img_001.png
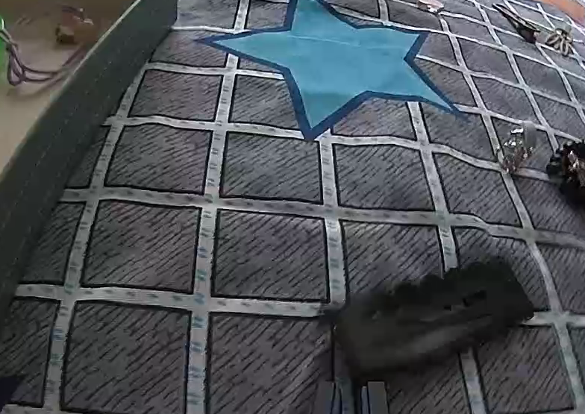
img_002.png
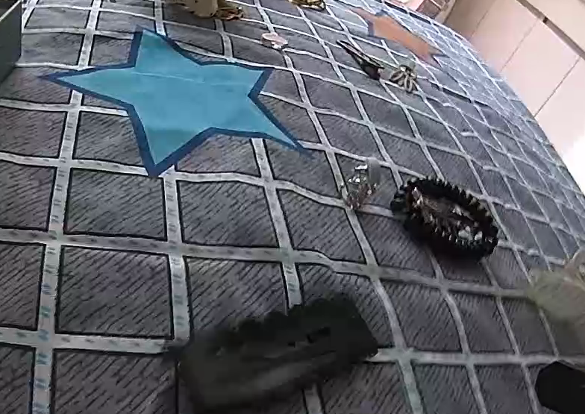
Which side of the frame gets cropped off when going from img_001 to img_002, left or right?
left
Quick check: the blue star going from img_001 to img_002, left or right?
left
